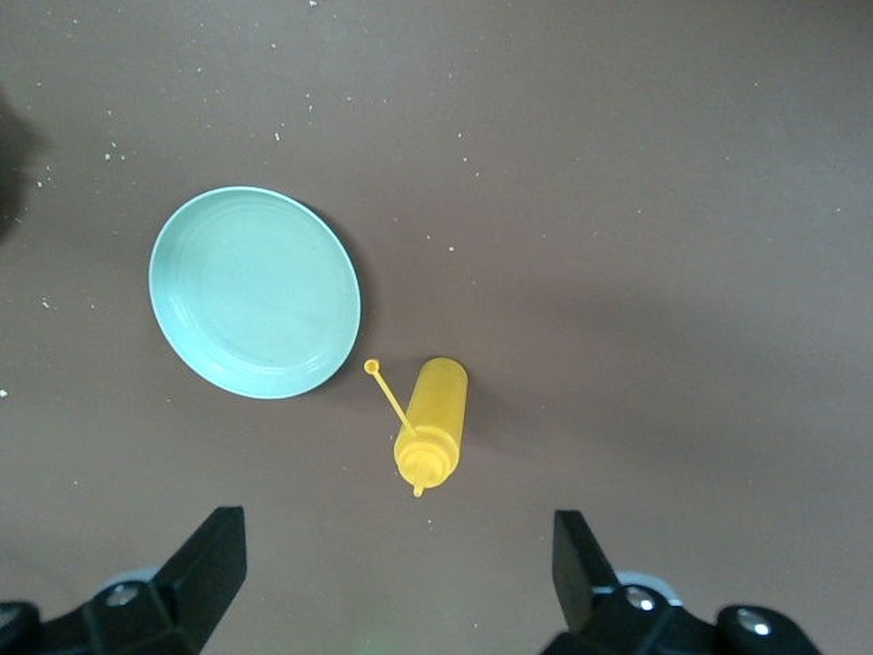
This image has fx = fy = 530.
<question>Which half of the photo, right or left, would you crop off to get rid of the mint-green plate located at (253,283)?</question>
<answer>left</answer>
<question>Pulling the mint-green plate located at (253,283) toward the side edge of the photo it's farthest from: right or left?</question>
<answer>right</answer>
